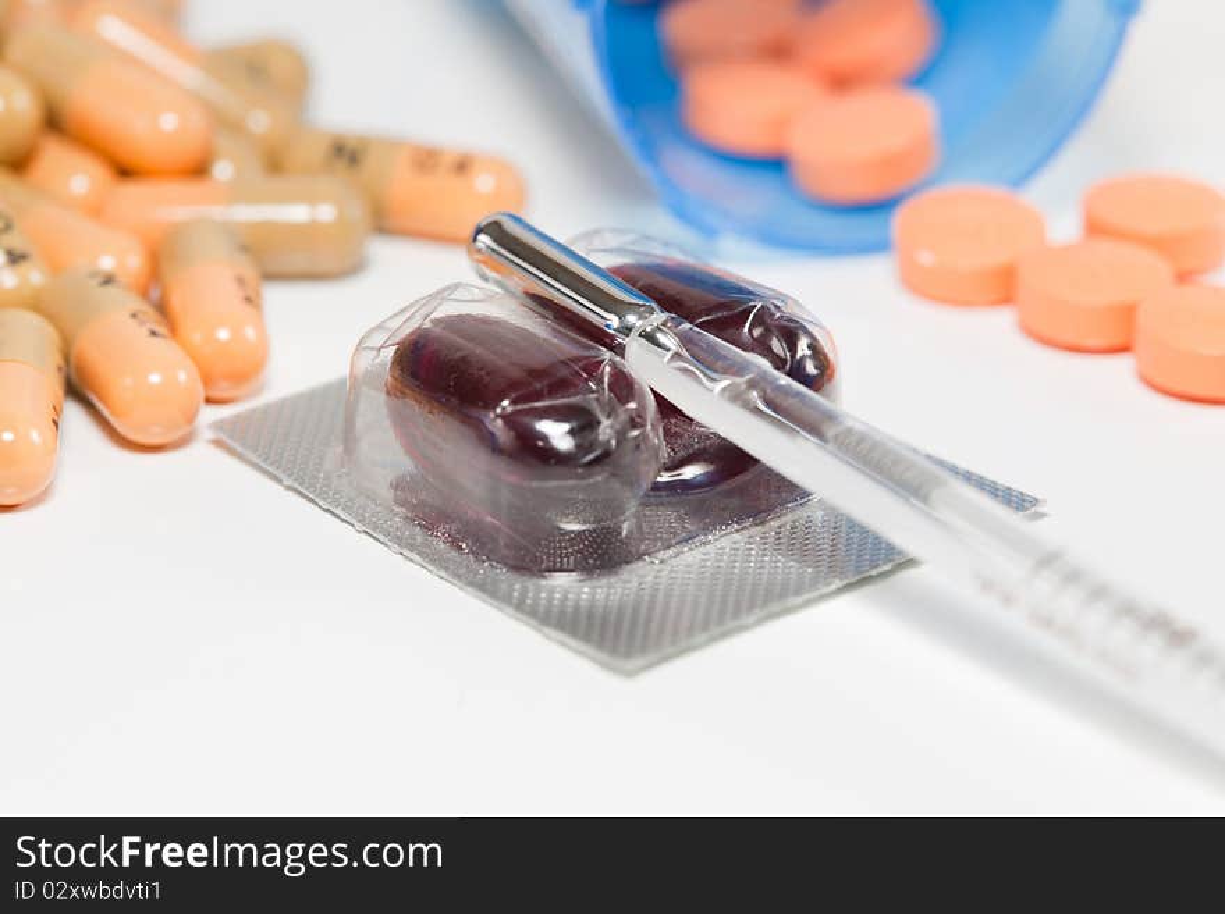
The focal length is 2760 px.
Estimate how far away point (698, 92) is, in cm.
22.8
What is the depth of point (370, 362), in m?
0.168
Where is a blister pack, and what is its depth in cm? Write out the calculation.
Position in the image: (575, 465)
Edge pixels: (213, 426), (1026, 509)
Size in pixels = √((1026 − 213)² + (509 − 426)²) = 817 px
Actual size ≈ 4.8 cm
Depth = focal length × actual size ÷ size in pixels = 2760 × 4.8 ÷ 817 = 16.2 cm
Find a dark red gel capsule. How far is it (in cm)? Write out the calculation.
Position in the image: (521, 426)
Edge pixels: (390, 370), (652, 479)
Size in pixels = √((652 − 390)² + (479 − 370)²) = 284 px
Actual size ≈ 1.6 cm
Depth = focal length × actual size ÷ size in pixels = 2760 × 1.6 ÷ 284 = 15.5 cm
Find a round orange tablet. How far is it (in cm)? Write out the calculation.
Position in the image: (1087, 292)
Edge pixels: (1016, 309), (1172, 271)
Size in pixels = √((1172 − 1016)² + (309 − 271)²) = 161 px
Actual size ≈ 1.1 cm
Depth = focal length × actual size ÷ size in pixels = 2760 × 1.1 ÷ 161 = 18.9 cm
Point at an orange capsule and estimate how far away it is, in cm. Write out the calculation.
Position in the image: (256, 217)
Edge pixels: (106, 201), (368, 231)
Size in pixels = √((368 − 106)² + (231 − 201)²) = 264 px
Actual size ≈ 1.9 cm
Depth = focal length × actual size ÷ size in pixels = 2760 × 1.9 ÷ 264 = 19.9 cm
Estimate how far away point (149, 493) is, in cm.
17.4
